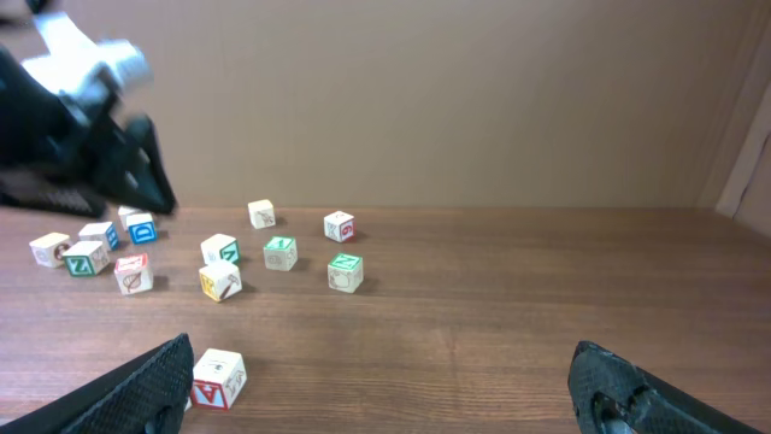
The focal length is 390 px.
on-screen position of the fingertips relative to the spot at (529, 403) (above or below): above
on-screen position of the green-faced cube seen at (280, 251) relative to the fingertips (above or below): above
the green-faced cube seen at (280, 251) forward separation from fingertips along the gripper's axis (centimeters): 32.7
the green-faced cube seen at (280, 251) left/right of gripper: left
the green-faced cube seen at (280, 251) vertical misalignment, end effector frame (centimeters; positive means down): 15.6
